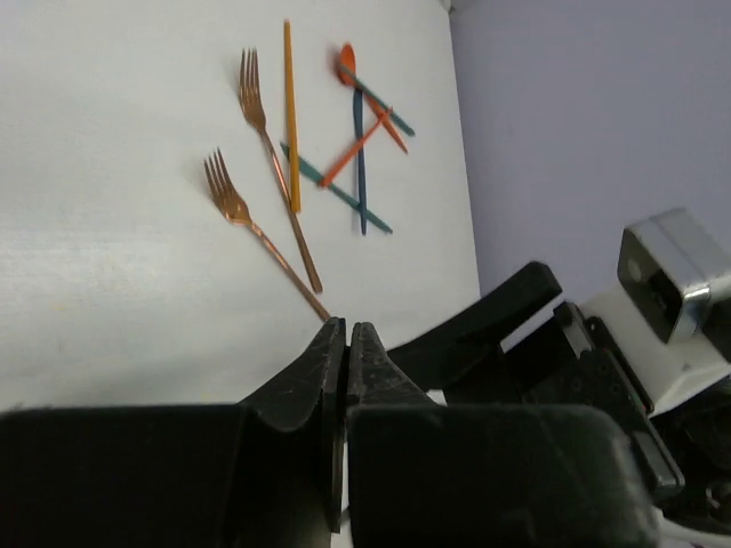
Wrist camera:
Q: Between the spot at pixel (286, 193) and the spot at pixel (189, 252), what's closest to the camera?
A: the spot at pixel (189, 252)
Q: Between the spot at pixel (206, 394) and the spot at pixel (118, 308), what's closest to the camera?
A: the spot at pixel (118, 308)
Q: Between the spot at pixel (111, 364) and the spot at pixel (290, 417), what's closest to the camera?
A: the spot at pixel (290, 417)
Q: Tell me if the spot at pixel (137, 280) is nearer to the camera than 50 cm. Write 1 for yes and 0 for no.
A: 1
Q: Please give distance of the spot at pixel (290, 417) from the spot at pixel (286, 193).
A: Somewhere around 33.9 cm.
